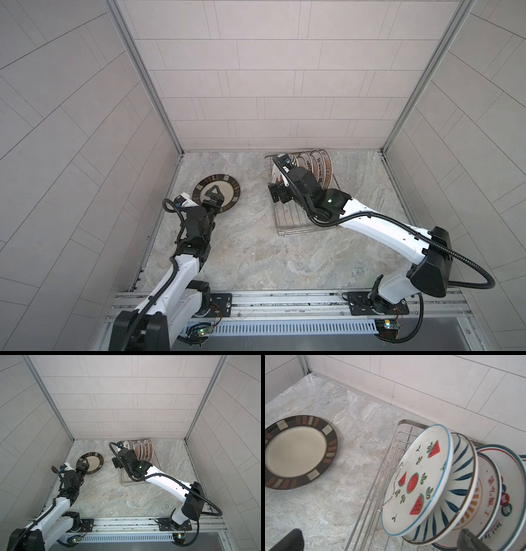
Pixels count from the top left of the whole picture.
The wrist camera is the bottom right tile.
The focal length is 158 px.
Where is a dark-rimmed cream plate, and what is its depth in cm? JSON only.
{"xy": [293, 452], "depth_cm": 43.3}
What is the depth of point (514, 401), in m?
0.41
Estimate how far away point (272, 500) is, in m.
0.37
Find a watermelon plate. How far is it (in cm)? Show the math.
Position in the image: (417, 481)
Endpoints: (386, 532), (444, 426)
Apparent span = √((444 - 386)² + (532 - 426)²) = 121 px
True span ≈ 20.1 cm
Distance from the camera = focal length · true span / apparent span = 158 · 20.1 / 121 = 26.2 cm
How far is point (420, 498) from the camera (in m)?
0.25
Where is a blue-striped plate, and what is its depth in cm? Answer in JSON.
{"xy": [459, 491], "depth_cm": 23.0}
